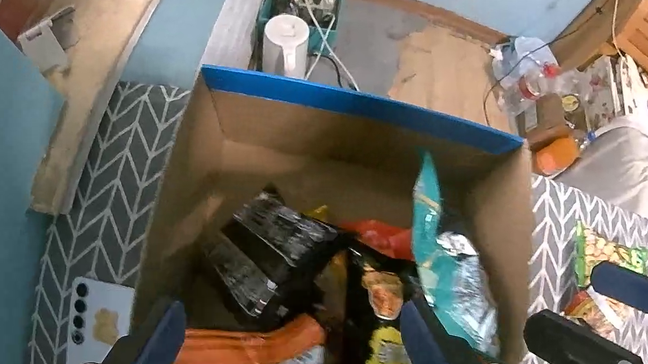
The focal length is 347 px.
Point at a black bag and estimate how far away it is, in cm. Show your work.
Position in the image: (265, 264)
Opposite edges: (230, 313), (300, 212)
Span in pixels = sqrt((300 - 230)**2 + (313 - 212)**2) = 123 px
Real span ~ 7.2 cm
Depth = focal length * real span / span in pixels = 347 * 7.2 / 123 = 20.3 cm
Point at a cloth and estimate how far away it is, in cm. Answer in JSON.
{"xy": [95, 191], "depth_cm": 28.5}
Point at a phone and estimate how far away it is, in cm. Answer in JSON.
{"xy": [98, 321], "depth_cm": 25.6}
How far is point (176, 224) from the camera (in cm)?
21.4
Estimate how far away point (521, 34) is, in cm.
108.7
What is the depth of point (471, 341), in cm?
15.5
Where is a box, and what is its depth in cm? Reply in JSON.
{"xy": [367, 106], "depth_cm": 20.4}
